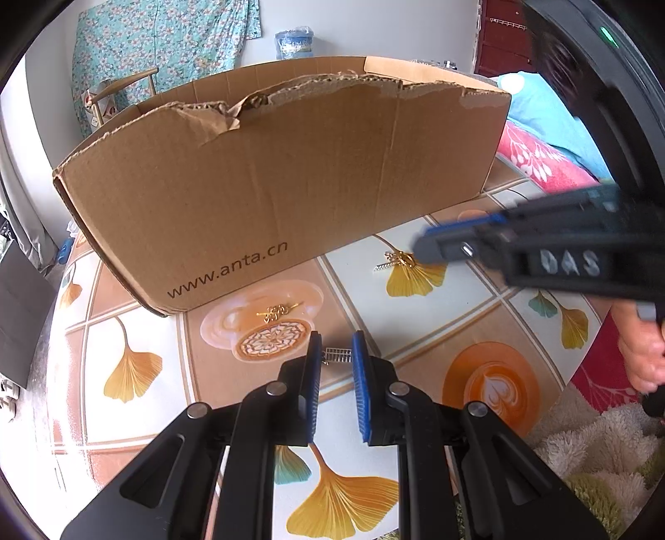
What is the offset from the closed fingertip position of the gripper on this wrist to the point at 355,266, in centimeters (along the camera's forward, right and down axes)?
(3.2, 1.5, -4.4)

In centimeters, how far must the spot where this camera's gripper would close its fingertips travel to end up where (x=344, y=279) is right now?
4.4

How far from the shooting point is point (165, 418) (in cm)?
10.0

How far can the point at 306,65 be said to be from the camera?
23.1 centimetres

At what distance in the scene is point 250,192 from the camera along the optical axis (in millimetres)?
106

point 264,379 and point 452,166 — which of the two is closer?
point 264,379

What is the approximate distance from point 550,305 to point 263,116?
21.5 centimetres

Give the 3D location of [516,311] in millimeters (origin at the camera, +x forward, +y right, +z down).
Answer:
(139, 123, 21)

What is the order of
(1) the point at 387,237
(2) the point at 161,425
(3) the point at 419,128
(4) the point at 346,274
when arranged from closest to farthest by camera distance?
(2) the point at 161,425
(3) the point at 419,128
(4) the point at 346,274
(1) the point at 387,237

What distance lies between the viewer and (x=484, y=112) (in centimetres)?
13.2

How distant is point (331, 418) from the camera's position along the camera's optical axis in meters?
0.106

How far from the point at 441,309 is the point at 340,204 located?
8.5 centimetres

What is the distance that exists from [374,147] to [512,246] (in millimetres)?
85

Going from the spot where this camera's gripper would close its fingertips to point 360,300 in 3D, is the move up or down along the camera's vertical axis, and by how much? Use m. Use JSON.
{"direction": "up", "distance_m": 0.023}

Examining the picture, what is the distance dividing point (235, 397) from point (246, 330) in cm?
3.8

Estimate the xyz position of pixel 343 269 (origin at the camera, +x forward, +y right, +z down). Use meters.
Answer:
(0.161, 0.007, -0.007)

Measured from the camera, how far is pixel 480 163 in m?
0.178

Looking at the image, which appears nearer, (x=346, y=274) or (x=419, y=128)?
(x=419, y=128)

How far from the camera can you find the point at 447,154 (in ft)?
0.493

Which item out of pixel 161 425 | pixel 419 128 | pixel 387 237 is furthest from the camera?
pixel 387 237

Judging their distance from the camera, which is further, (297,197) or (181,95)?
(181,95)

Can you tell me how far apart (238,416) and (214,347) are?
0.073m

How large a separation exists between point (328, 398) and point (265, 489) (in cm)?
7.1

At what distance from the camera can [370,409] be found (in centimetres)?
7.4

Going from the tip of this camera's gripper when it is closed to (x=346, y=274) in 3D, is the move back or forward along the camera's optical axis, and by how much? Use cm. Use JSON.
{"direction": "forward", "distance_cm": 2.8}

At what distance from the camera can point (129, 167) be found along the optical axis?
0.066 meters

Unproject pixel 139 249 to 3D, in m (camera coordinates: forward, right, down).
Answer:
(0.093, -0.089, -0.015)
